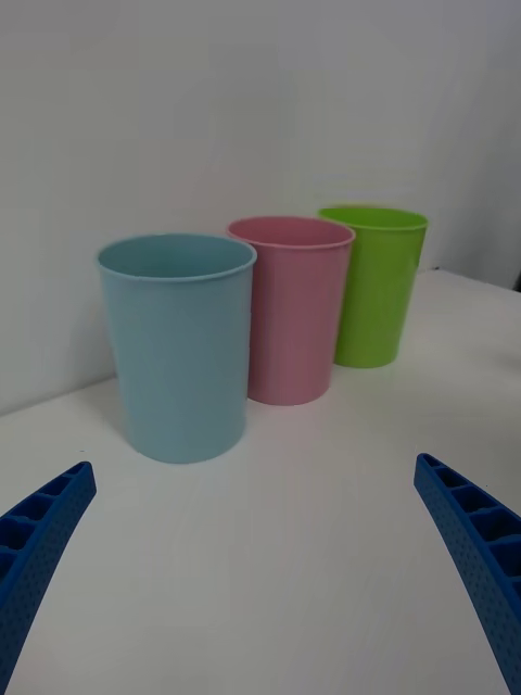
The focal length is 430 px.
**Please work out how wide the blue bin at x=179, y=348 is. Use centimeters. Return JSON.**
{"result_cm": 14.2}

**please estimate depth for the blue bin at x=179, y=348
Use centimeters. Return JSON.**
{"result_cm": 40.8}

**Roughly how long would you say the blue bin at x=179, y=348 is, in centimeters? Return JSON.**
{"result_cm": 26.5}

